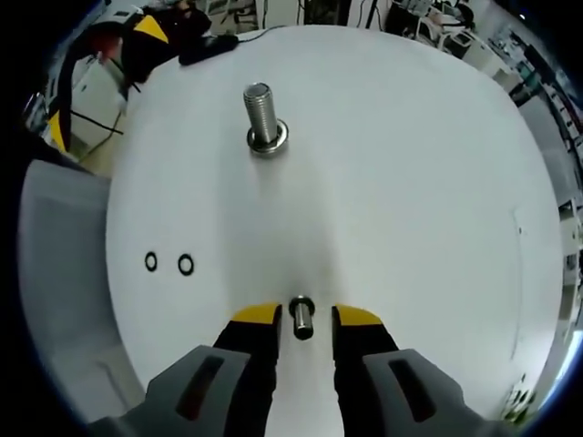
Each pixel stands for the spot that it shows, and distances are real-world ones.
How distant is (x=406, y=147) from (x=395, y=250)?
110 millimetres

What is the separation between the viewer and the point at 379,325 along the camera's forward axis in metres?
0.078

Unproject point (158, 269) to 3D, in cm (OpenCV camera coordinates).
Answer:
(-13.4, 4.4, 14.6)

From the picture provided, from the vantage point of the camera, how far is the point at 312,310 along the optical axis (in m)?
0.138

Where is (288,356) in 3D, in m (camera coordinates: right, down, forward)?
(-0.008, 0.110, 0.132)

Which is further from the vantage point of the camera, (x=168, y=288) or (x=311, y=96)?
(x=311, y=96)

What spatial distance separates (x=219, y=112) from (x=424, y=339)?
32.2 cm

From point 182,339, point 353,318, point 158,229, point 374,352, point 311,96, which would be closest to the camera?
point 374,352

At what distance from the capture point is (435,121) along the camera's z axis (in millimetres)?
182

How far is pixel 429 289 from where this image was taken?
0.466 feet

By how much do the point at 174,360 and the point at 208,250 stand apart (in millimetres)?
126

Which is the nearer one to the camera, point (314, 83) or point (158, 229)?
point (158, 229)

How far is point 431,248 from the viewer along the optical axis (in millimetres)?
150

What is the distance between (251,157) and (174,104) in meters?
0.168

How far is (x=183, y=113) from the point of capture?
184 mm

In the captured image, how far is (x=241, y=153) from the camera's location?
0.168 metres

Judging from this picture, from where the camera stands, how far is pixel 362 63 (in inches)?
8.02
